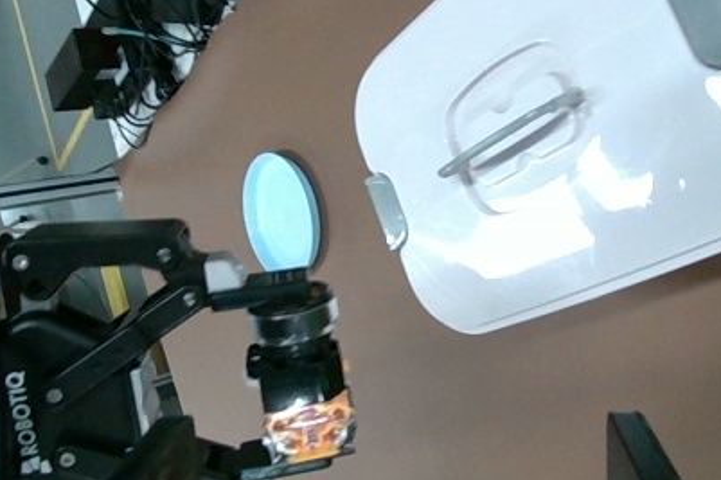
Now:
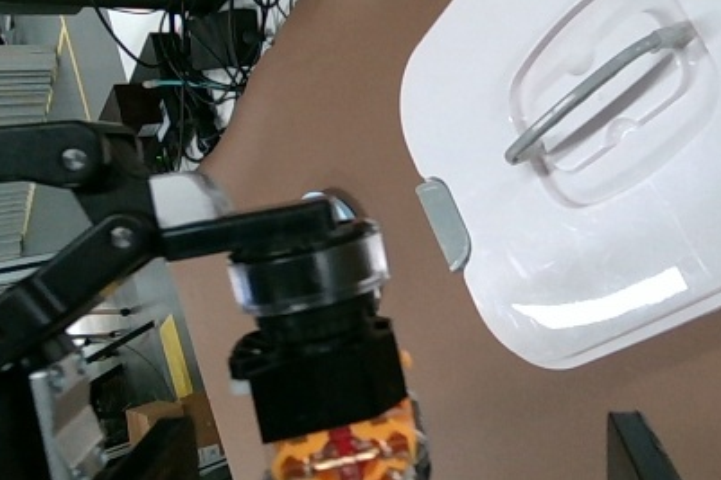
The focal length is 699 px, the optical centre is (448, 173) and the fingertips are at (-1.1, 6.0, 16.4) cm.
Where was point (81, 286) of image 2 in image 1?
[162, 326]
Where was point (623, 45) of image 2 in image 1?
[532, 103]
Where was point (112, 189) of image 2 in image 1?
[183, 269]
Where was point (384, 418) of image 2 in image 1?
[332, 401]
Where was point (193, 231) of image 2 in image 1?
[229, 295]
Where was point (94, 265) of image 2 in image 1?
[171, 314]
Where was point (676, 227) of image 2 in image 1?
[561, 238]
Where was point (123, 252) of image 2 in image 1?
[189, 307]
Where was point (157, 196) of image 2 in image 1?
[207, 273]
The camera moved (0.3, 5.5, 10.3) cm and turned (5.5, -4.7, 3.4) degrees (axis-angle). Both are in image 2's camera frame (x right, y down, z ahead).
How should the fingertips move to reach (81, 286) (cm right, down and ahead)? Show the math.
Match in image 1: (162, 326)
Lens distortion: small
Corrected for the turn = (162, 326) rotated by (-5.5, 4.7, -3.4) degrees = (232, 408)
Disparity in x = 232 - 81 = 151 px
Pixels from centre = 232 - 448 = -216 px
Depth = (focal length * move right - pixels from centre * move ahead) / disparity = (699 * 0.3 - (-216) * 10.3) / 151 = (209.7 - (-2224.8)) / 151 = 2434.5 / 151 = 16.1 cm
Right of the camera = (x - centre x) * depth / focal length = (81 - 448) * 16.1 / 699 = -8.5 cm
Down from the camera = (y - centre y) * depth / focal length = (286 - 173) * 16.1 / 699 = 2.6 cm
Offset = (right, down, depth) - fingertips = (-8.5, 2.6, 16.1) - (-1.1, 6.0, 16.4) = (-7.4, -3.4, -0.3) cm
If I closed now, would that point be between the fingertips? no
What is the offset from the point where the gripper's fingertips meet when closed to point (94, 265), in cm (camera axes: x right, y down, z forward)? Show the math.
Match in image 1: (171, 314)
Lens distortion: small
Corrected for the turn = (171, 314) rotated by (-5.5, 4.7, -3.4) degrees = (240, 395)
Disparity in x = 240 - 94 = 146 px
Pixels from centre = 240 - 448 = -208 px
Depth = (focal length * move right - pixels from centre * move ahead) / disparity = (699 * 0.3 - (-208) * 10.3) / 146 = (209.7 - (-2142.4)) / 146 = 2352.1 / 146 = 16.1 cm
Right of the camera = (x - centre x) * depth / focal length = (94 - 448) * 16.1 / 699 = -8.2 cm
Down from the camera = (y - centre y) * depth / focal length = (265 - 173) * 16.1 / 699 = 2.1 cm
Offset = (right, down, depth) - fingertips = (-8.2, 2.1, 16.1) - (-1.1, 6.0, 16.4) = (-7.1, -3.9, -0.3) cm
If I closed now, would that point be between the fingertips? no
